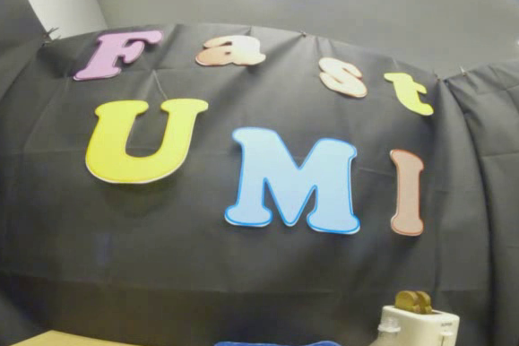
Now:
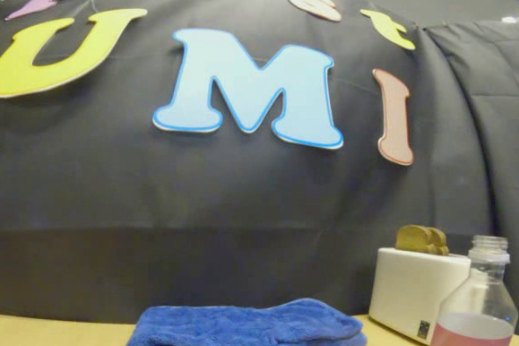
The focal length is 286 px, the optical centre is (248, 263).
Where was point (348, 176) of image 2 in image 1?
[364, 251]
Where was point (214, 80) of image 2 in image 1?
[265, 181]
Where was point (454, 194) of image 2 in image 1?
[457, 256]
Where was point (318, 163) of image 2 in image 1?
[341, 245]
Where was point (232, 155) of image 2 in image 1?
[279, 242]
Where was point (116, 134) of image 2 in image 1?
[199, 224]
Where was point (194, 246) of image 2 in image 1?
[253, 303]
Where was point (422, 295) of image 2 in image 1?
[404, 341]
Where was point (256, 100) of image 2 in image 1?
[296, 198]
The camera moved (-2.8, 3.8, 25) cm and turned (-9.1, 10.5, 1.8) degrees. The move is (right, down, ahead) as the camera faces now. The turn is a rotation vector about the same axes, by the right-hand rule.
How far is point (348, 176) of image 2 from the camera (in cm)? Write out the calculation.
In image 1: (364, 251)
Lens distortion: too large to triangulate
Depth ~ 56.1 cm
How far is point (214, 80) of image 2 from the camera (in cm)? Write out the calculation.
In image 1: (265, 181)
Lens distortion: too large to triangulate
Depth ~ 45.8 cm
